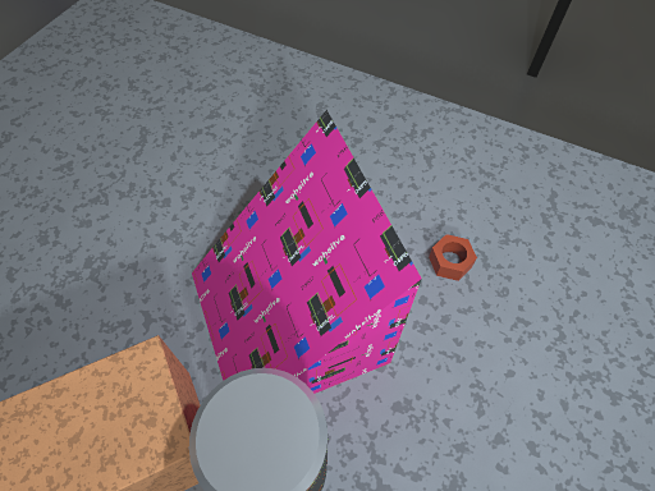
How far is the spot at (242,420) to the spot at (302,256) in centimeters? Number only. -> 12
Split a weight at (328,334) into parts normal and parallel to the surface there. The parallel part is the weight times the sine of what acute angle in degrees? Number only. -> 49
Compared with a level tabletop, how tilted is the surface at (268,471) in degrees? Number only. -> 0
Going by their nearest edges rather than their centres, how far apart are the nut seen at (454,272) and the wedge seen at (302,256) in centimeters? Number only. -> 7
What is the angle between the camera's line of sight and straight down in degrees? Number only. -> 31
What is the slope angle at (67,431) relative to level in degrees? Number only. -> 0
